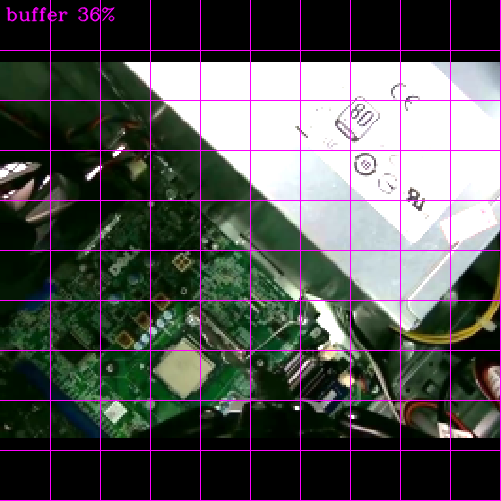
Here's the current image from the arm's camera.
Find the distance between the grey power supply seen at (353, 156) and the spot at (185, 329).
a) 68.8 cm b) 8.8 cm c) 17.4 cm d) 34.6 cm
c)
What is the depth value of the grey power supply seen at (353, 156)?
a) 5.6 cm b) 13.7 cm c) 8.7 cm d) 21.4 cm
c)
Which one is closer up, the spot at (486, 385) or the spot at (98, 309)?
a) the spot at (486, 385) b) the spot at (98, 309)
a)
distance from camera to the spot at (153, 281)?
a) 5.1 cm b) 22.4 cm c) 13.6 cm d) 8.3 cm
b)
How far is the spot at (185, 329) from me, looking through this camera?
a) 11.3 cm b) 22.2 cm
b)
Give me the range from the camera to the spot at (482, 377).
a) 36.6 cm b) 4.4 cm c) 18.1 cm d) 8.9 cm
c)
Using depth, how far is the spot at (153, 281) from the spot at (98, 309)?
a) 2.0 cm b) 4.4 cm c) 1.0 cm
b)
